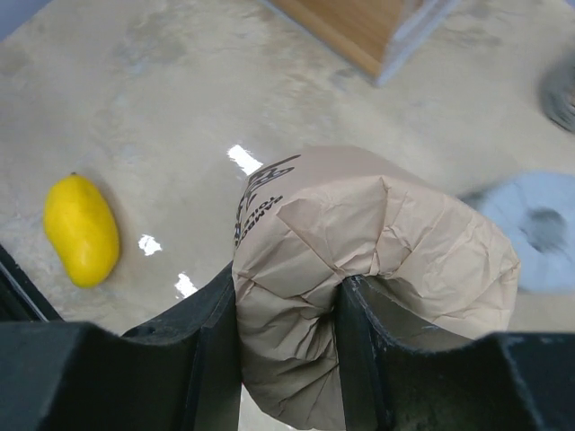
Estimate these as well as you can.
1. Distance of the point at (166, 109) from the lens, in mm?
424
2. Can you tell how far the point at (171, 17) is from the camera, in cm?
44.4
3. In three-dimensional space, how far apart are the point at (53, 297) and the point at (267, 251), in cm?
39.5
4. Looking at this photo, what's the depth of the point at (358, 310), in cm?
8.8
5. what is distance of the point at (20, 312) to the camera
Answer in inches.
15.3
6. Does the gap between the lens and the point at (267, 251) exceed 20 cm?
no
